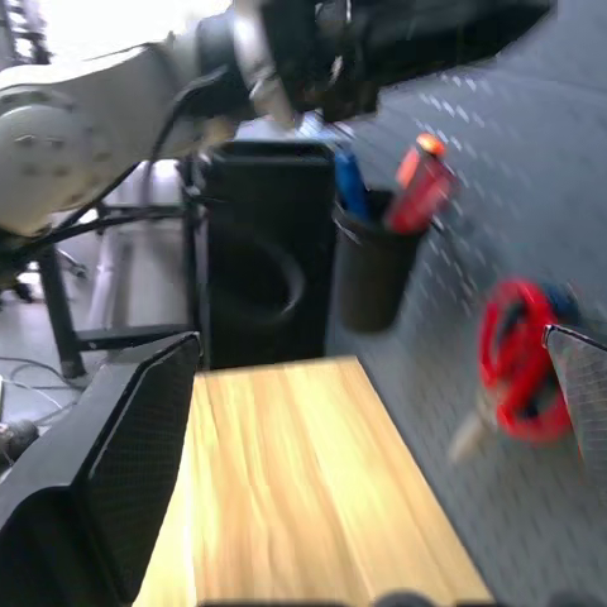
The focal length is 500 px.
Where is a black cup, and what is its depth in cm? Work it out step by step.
Location: (376, 256)
Edges: (336, 261), (414, 260)
Span in pixels = √((414 − 336)² + (261 − 260)²) = 78 px
Real span ≈ 6.4 cm
Distance from the camera = focal length × real span ÷ span in pixels = 500 × 6.4 ÷ 78 = 41.0 cm
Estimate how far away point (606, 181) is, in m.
0.276
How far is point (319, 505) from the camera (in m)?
0.469
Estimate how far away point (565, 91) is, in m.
0.297
